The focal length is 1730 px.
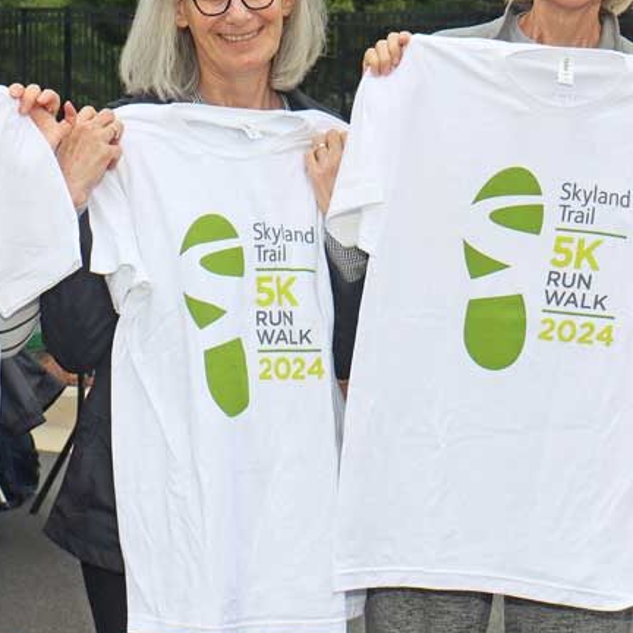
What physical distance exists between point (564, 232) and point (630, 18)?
36.3 ft

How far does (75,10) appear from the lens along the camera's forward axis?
15.6 meters

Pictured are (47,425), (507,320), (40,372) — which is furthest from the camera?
(47,425)

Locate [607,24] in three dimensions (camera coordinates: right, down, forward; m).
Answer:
(0.56, -0.56, 3.30)

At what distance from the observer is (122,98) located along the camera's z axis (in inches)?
134

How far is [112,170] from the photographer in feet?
10.6

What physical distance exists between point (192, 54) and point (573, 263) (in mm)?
857

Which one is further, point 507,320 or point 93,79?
point 93,79

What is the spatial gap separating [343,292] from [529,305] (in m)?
0.37

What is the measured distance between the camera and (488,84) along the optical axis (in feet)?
10.6

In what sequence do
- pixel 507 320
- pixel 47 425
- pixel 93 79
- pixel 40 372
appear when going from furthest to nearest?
pixel 93 79 > pixel 47 425 > pixel 40 372 > pixel 507 320

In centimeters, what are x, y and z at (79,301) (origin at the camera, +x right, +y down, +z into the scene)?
(-44, -3, 321)

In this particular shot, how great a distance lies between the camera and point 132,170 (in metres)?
3.23

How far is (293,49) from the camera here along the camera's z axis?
3.38 metres

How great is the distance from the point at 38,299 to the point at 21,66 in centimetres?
1421

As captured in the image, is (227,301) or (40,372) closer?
(227,301)

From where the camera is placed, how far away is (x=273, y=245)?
320cm

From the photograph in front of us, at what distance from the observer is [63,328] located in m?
3.23

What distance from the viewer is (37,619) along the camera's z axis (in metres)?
6.01

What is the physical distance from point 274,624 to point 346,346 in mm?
534

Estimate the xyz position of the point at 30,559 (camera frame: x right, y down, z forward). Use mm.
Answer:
(-1113, 942, 6736)

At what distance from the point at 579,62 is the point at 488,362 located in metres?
0.58

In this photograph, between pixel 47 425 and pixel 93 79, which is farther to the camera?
pixel 93 79
